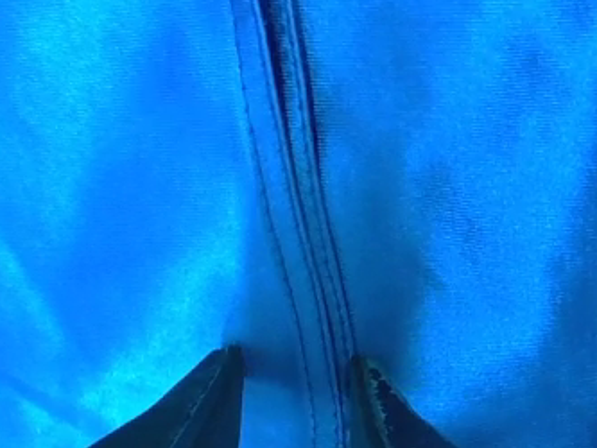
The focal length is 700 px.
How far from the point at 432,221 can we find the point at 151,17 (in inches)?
2.54

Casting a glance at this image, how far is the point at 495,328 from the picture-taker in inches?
5.49

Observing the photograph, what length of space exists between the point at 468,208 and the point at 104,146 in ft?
0.24

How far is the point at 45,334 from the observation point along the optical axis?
0.16 m

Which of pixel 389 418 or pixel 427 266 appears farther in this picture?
pixel 427 266

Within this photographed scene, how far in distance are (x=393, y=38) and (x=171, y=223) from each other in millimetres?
57

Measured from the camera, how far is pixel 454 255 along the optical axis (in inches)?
5.35

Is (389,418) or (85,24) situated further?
(85,24)

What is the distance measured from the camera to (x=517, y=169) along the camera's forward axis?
0.13 metres

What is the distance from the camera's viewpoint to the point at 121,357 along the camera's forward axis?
15.7cm

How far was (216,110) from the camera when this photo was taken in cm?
13.4

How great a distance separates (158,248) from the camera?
14.6 cm

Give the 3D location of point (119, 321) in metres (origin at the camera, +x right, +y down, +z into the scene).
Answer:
(-0.039, 0.021, 0.154)

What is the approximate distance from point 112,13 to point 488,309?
91mm

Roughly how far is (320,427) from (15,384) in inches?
2.85

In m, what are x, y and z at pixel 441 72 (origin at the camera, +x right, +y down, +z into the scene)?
(0.026, -0.027, 0.125)

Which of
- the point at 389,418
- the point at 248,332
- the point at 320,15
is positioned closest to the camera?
the point at 389,418

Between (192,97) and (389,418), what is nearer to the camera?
(389,418)

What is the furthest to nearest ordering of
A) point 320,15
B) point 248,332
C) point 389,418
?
1. point 248,332
2. point 320,15
3. point 389,418

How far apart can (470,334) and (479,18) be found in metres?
0.06

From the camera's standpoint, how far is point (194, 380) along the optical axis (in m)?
0.12

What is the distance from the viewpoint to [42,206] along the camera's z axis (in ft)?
0.48

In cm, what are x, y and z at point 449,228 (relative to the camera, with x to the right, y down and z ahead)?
(2.9, 0.1, 13.4)
